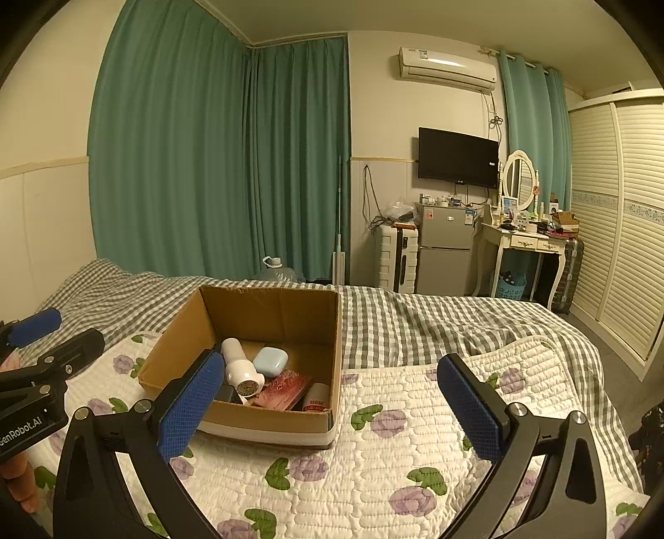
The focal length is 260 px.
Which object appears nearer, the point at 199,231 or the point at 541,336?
the point at 541,336

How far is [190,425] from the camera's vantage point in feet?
0.231

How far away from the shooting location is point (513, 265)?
6.024ft

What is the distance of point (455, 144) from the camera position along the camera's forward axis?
5.587 ft

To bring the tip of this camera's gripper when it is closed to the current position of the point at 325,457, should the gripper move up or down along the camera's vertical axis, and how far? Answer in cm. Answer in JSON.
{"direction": "down", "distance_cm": 16.7}

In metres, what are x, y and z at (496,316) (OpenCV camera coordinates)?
(0.339, 0.077, 0.445)

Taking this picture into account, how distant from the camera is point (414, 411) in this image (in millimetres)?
286

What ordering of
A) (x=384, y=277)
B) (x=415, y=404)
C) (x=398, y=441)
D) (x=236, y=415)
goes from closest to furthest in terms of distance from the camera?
(x=236, y=415) < (x=398, y=441) < (x=415, y=404) < (x=384, y=277)

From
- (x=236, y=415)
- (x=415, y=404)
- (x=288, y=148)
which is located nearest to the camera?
(x=236, y=415)

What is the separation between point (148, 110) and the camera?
85.0 centimetres

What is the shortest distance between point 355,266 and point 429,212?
85.7 cm

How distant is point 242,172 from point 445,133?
1765mm

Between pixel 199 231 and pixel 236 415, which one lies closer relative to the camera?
pixel 236 415

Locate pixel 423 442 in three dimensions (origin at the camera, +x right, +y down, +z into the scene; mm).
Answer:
(108, 194, 243)

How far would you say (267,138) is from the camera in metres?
2.005

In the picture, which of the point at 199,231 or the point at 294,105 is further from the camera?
the point at 294,105

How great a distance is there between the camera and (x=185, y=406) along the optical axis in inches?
2.78

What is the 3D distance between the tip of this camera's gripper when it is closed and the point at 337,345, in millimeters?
150

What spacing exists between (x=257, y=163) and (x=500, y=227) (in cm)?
209.5

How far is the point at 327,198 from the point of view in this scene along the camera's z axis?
2.150 m

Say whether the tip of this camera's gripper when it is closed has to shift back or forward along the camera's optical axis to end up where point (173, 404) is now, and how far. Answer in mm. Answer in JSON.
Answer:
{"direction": "back", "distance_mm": 65}

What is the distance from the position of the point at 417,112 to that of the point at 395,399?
2.197 m

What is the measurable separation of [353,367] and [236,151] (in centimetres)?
208.6

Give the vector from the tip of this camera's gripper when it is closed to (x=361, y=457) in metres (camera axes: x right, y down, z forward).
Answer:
(0.032, 0.165, 0.107)

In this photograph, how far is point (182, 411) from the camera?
0.222 feet

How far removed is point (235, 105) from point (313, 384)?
226.4 centimetres

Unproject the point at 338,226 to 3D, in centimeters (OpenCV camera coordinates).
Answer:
(5.6, -45.8, 221.5)
